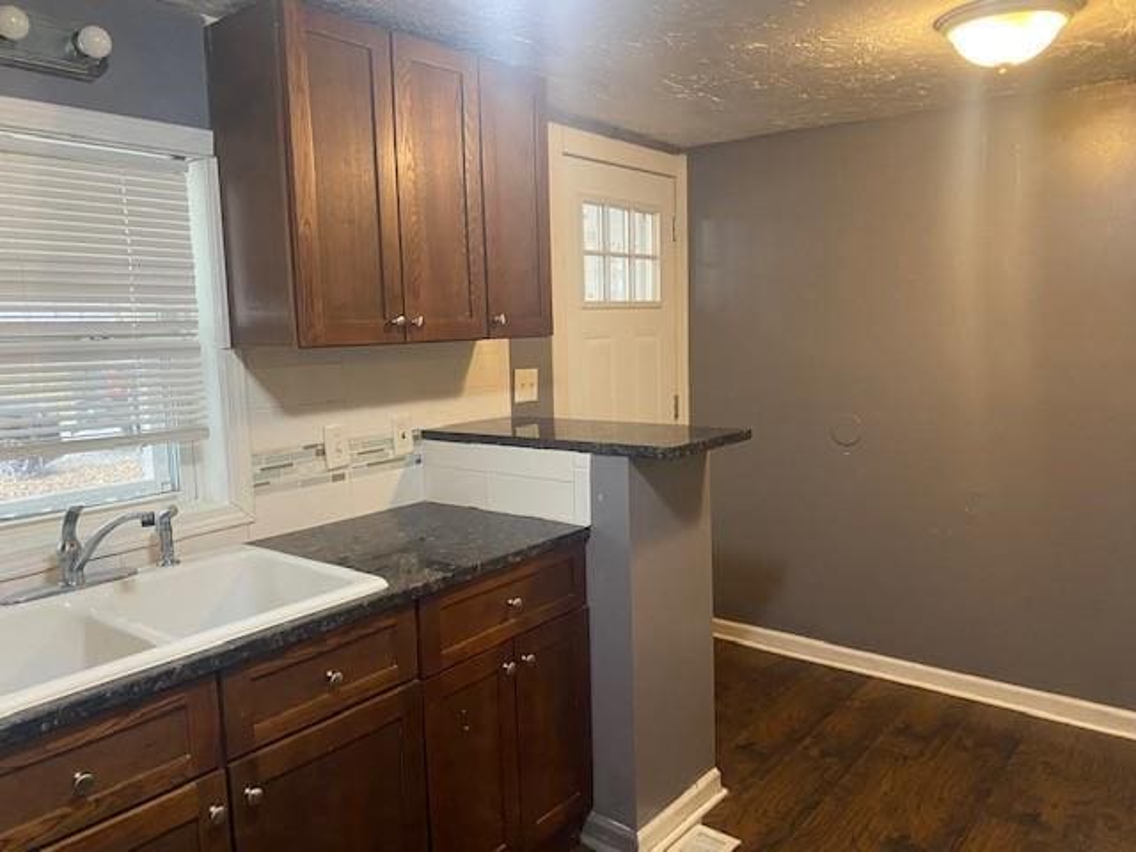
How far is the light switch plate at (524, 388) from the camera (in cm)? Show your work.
Endpoints: (526, 368), (526, 402)
Actual span: about 11.8 cm
Apparent span = 402 - 368 = 34 px
Focal length: about 860 px
Distance from the camera = focal length * actual span / apparent span = 860 * 11.8 / 34 = 298.5 cm
